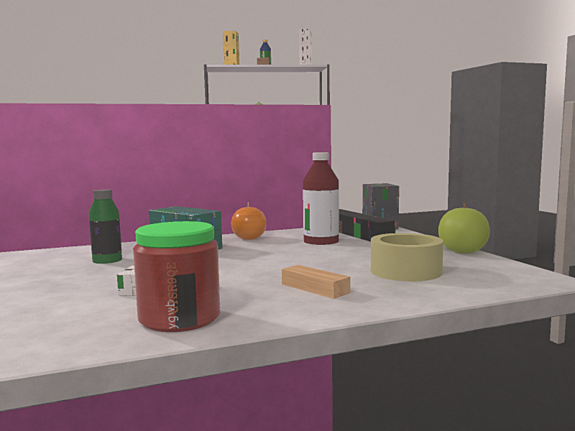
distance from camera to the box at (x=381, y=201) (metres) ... 1.075
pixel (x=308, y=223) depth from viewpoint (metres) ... 0.954
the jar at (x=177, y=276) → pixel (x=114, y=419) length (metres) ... 1.018
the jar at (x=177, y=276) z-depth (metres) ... 0.517
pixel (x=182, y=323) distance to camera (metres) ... 0.526
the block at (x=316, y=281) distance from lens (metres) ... 0.649
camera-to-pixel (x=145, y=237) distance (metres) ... 0.521
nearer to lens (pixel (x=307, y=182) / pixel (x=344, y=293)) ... pixel (x=344, y=293)
